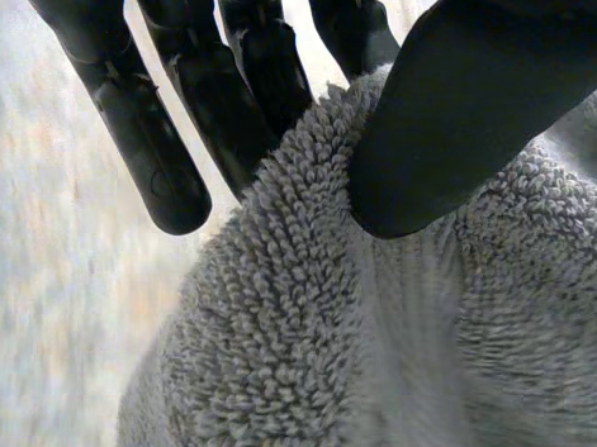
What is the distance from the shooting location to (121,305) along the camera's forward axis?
57.4cm

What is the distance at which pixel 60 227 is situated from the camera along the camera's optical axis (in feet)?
1.937

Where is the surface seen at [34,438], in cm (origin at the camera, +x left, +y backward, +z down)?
(28.0, -54.1, 22.9)

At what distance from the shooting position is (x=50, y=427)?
54.4 centimetres

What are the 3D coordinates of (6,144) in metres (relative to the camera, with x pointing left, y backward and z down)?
(0.350, -0.609, -0.095)

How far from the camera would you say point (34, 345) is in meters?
0.562

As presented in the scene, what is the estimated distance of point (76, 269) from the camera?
58.1cm

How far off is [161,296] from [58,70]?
316 millimetres

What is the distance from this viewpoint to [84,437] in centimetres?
54.3

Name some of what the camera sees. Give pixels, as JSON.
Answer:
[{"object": "towel", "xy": [423, 366]}]

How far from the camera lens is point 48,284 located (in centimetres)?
57.6

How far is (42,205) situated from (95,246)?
81 millimetres

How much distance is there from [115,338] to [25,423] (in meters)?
0.124

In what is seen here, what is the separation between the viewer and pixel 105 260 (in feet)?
1.917

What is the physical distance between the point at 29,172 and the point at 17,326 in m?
0.179
